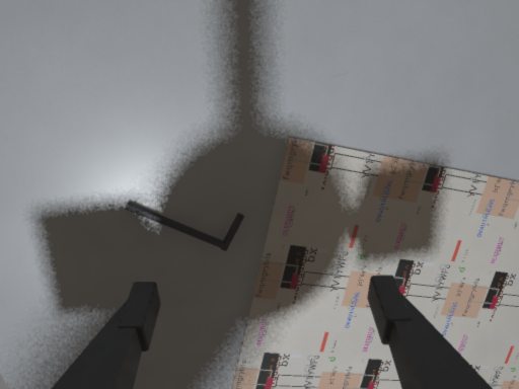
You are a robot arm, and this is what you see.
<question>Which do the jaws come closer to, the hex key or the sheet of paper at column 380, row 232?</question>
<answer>The hex key — that one's closer.</answer>
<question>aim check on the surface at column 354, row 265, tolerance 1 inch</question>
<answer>No</answer>
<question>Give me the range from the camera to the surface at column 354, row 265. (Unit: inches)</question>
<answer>It's roughly 7.0 inches from the lens.</answer>
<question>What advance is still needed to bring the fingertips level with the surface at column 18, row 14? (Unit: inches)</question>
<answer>Around 1.5 inches to go.</answer>
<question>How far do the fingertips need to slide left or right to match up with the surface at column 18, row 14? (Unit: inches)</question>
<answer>Estimate: 3.1 inches to the left.</answer>
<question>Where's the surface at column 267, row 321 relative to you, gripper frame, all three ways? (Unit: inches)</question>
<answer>0.1 inches to the right, 1.5 inches down and 0.7 inches forward to reach the surface at column 267, row 321.</answer>
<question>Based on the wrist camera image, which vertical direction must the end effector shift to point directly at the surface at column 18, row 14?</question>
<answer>Go up.</answer>
